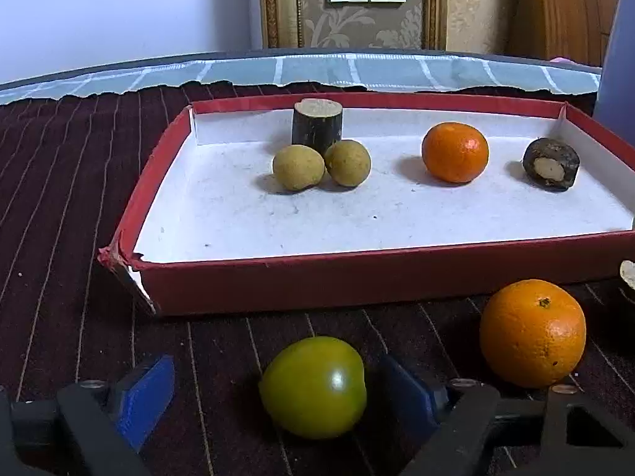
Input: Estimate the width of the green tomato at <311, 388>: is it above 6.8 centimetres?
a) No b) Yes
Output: a) No
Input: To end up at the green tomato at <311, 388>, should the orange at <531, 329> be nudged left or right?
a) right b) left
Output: b) left
